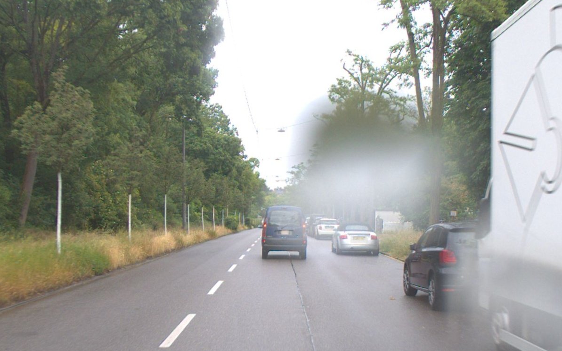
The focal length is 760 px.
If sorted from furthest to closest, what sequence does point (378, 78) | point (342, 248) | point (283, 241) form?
point (378, 78)
point (342, 248)
point (283, 241)

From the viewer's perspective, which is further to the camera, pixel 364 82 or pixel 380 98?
pixel 364 82

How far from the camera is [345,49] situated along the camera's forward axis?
52467 millimetres

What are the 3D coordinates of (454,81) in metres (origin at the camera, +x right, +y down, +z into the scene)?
(7.35, -3.80, 32.40)

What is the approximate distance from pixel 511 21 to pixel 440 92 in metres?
20.8

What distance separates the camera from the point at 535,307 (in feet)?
22.2

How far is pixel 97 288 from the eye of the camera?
1645cm

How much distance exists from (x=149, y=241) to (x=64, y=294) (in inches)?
583

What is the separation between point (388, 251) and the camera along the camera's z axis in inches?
1245

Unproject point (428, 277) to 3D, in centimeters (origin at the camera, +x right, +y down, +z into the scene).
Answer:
(244, 161, 1253)

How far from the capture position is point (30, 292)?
563 inches

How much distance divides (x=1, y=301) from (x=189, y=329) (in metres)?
4.57

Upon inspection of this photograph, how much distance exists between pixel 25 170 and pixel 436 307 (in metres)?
35.2

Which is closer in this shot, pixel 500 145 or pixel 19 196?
pixel 500 145

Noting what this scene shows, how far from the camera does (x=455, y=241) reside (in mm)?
12537

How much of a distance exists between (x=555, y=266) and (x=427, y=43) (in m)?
26.1

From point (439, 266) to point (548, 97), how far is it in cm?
662

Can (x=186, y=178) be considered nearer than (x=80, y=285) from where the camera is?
No

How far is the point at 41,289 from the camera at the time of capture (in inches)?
591

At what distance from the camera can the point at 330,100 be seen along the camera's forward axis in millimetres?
58411

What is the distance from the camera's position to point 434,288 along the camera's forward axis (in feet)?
41.1

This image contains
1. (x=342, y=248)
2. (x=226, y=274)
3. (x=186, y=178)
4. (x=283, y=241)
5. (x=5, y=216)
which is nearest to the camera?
(x=226, y=274)

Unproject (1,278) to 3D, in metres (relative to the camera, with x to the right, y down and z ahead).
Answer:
(-4.92, 1.73, 13.35)
